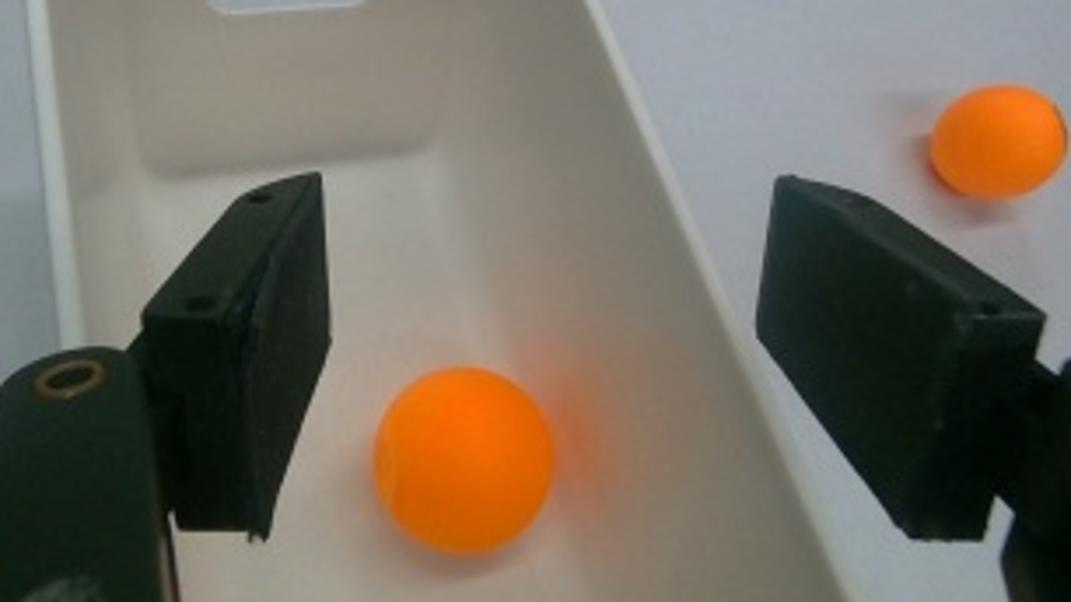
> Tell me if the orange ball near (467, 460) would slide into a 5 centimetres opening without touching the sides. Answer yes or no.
Yes
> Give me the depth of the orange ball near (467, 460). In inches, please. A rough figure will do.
7 inches
